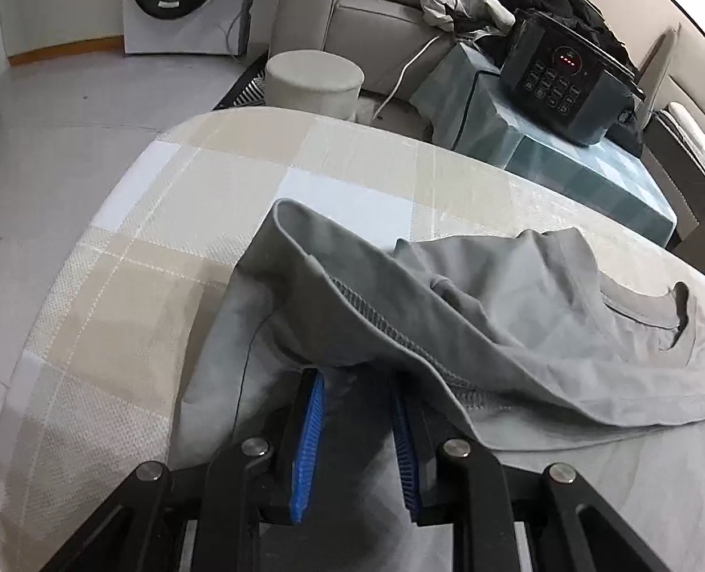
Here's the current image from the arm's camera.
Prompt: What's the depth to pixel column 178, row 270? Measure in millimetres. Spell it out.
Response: one hundred fifty-one millimetres

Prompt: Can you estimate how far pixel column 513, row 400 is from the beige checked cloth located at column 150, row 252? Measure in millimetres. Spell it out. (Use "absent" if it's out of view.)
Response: one hundred eighty-one millimetres

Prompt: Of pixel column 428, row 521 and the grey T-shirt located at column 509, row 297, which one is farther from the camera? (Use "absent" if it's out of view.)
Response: the grey T-shirt located at column 509, row 297

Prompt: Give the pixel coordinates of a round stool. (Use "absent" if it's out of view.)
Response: column 312, row 81

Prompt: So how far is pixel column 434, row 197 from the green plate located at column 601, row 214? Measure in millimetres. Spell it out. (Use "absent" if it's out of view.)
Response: absent

